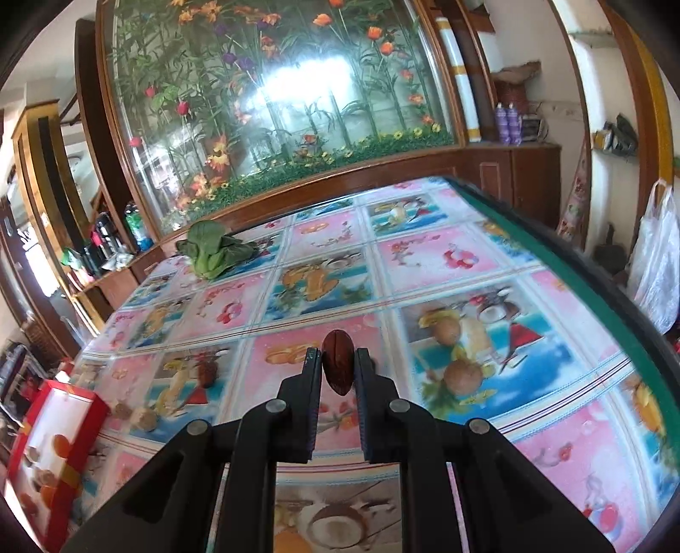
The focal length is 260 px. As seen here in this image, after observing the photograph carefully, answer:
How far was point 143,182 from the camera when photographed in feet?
3.72

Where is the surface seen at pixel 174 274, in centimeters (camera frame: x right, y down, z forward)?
(-38.9, -3.2, 53.8)

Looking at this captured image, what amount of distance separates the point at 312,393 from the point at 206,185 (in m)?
1.41

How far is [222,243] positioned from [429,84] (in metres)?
1.31

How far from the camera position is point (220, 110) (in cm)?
100.0

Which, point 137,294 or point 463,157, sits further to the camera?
point 463,157

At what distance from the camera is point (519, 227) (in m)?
0.29

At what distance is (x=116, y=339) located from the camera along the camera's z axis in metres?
0.36

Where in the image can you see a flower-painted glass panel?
[276, 85]

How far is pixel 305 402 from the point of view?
84 millimetres

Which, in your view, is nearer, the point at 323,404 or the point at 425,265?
the point at 323,404

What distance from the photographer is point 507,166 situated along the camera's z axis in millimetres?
989

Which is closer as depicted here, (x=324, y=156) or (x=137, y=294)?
(x=137, y=294)

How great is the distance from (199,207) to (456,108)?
1.44 metres

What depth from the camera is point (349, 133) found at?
113.6cm

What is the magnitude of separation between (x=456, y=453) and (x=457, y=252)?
0.27 metres

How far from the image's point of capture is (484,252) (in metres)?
0.27

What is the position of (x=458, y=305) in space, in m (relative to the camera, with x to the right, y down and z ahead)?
(0.110, 0.016, 0.218)

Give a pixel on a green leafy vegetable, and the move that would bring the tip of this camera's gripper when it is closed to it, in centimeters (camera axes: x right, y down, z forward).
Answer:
(215,251), offset (-20.9, -9.9, 28.2)

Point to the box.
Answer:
(47, 447)
